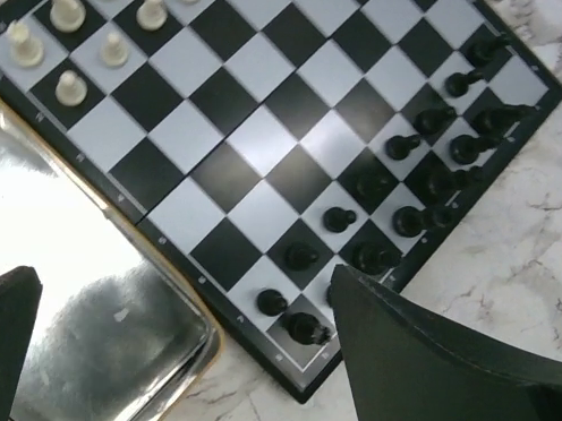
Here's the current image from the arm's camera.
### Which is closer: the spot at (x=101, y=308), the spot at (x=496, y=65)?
The closer one is the spot at (x=101, y=308).

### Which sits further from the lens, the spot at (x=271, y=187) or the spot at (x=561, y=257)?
The spot at (x=561, y=257).

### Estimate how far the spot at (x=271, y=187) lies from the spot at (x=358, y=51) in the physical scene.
About 106 mm apart.

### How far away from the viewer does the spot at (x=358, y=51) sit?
About 321 mm.

